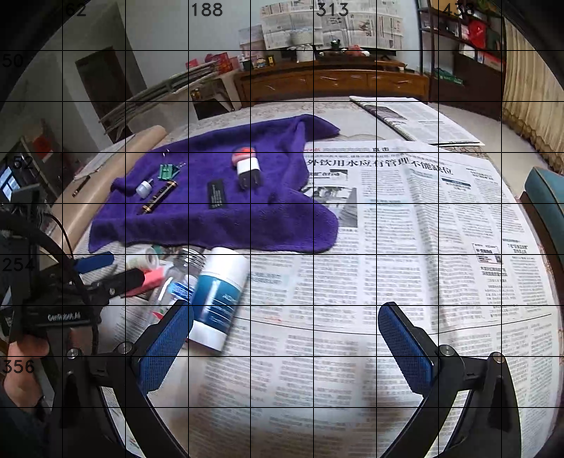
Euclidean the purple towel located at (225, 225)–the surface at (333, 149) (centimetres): 19.6
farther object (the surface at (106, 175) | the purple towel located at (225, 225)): surface at (106, 175)
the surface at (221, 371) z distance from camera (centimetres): 13.7
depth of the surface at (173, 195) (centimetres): 28.5
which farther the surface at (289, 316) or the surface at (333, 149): surface at (333, 149)
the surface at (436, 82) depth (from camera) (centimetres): 124.9
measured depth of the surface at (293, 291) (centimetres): 16.9
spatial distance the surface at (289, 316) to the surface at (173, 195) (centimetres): 24.6
